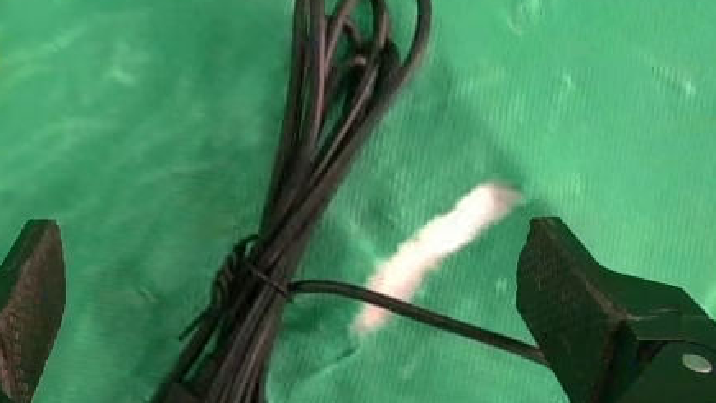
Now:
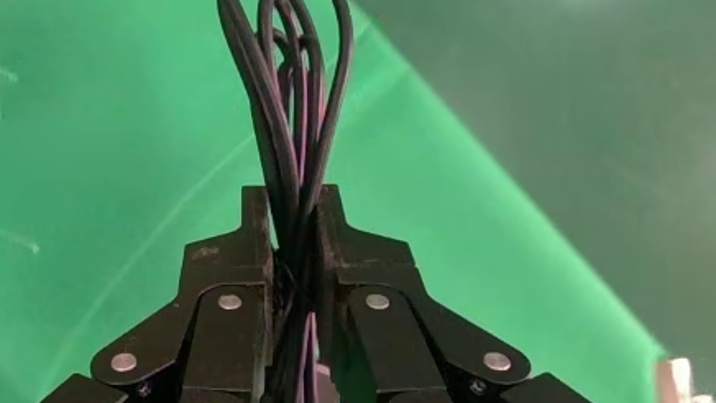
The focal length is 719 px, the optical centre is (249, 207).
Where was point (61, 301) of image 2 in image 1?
out of view
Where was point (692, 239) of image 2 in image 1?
out of view
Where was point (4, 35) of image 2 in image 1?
out of view
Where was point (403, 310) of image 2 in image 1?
on the gripper
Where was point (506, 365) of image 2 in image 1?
on the gripper
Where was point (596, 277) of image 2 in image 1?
out of view
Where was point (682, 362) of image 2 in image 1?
out of view
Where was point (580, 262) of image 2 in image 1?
out of view
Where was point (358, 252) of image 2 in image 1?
on the gripper
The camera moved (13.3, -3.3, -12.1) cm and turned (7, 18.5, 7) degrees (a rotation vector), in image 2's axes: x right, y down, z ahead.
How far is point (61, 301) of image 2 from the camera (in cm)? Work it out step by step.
Match in image 1: out of view, so can't triangulate
Estimated depth ≈ 30.9 cm
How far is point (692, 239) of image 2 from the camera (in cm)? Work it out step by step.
Match in image 1: out of view, so can't triangulate
Estimated depth ≈ 44.5 cm
